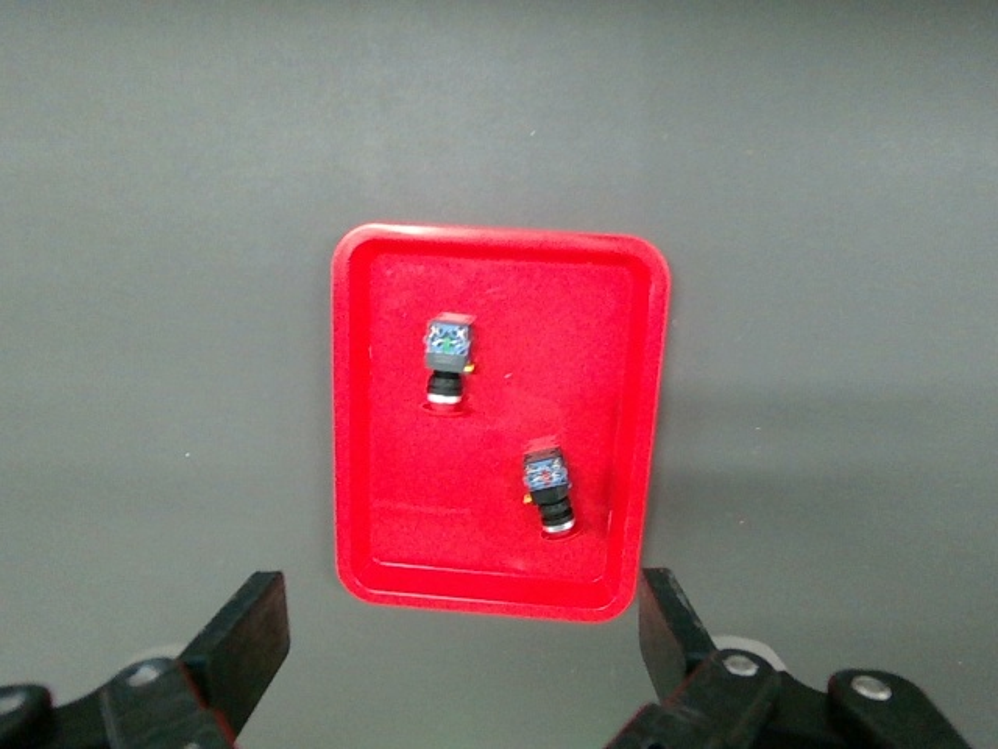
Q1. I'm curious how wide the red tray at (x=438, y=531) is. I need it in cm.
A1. 26.8

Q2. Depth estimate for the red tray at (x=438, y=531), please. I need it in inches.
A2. 21.6

